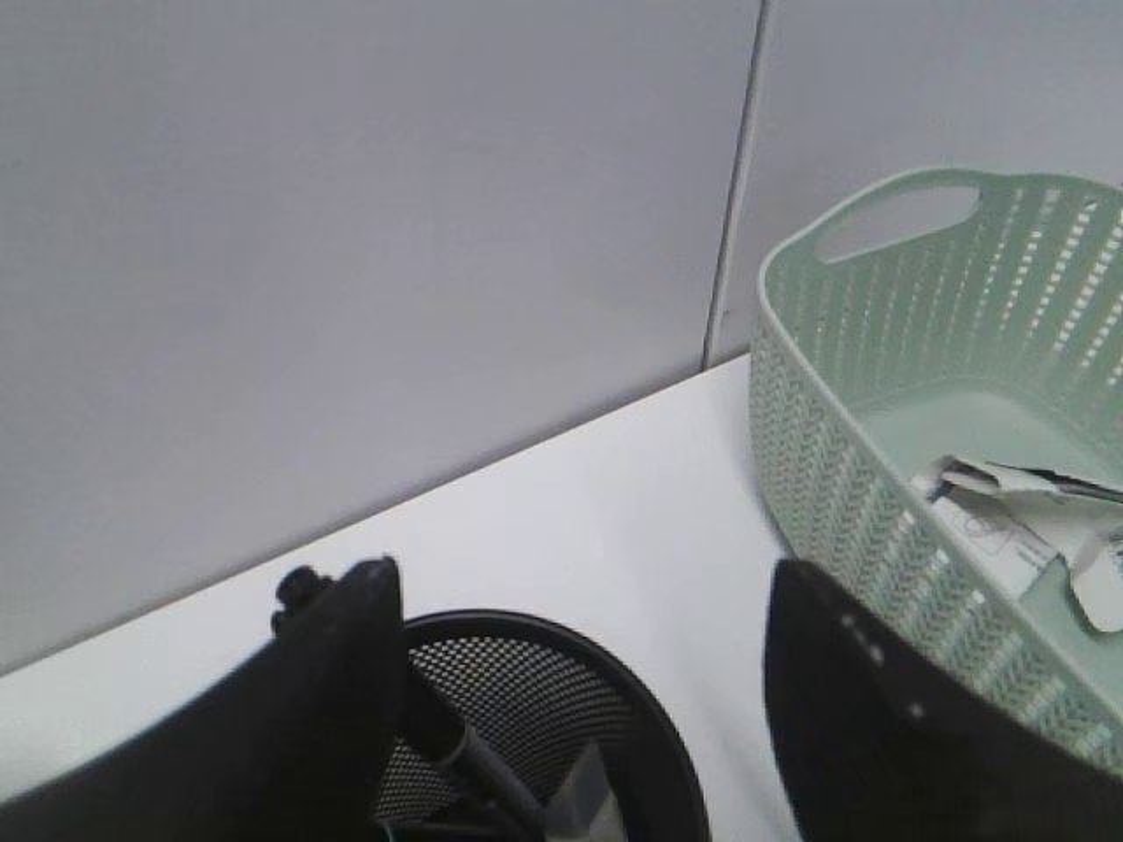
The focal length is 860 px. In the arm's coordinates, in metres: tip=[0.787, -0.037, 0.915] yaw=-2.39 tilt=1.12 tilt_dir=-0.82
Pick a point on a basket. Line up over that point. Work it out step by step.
Basket: pixel (965, 337)
Spot straight below the gripper: (573, 781)
Error right in the picture ≈ 0.151 m
Error up in the picture ≈ 0.188 m
Picture right, in the arm's axes = (cos(yaw), sin(yaw)) = (cos(-2.39), sin(-2.39)) = (-0.731, -0.683)
Picture up, in the arm's axes = (-sin(yaw), cos(yaw)) = (0.683, -0.731)
Move = error right * picture right + error up * picture up = 0.151 * (-0.731, -0.683) + 0.188 * (0.683, -0.731) = (0.018, -0.241) m
New position = tip + move = (0.787, -0.037) + (0.018, -0.241) = (0.805, -0.278) m
Length of the move = sqrt(0.018^2 + (-0.241)^2) = 0.242 m
Lined up before the move (within 0.02 m)? 0.242 >= 0.02, so no
